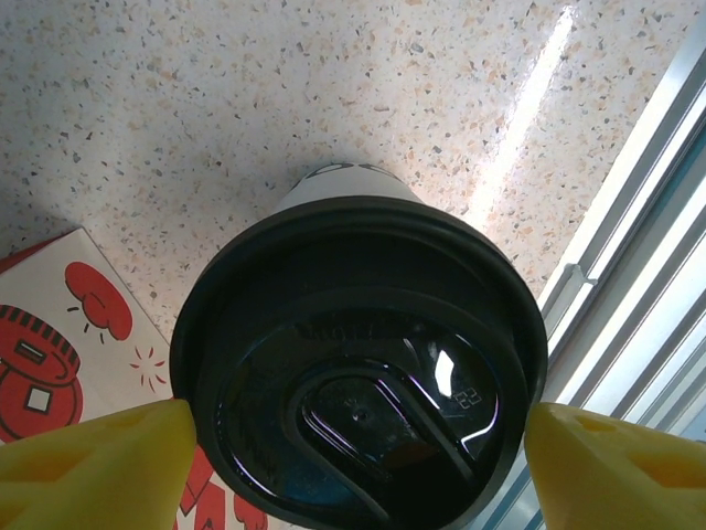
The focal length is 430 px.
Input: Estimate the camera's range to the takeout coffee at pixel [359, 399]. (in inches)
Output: 3.6 inches
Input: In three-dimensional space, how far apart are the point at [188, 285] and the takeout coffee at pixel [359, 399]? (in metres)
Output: 0.147 metres
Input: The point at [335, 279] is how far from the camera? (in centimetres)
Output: 8.2 centimetres
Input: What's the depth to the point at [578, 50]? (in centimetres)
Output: 17.1 centimetres
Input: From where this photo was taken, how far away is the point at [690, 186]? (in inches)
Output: 7.8 inches
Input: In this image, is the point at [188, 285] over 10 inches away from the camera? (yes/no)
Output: no
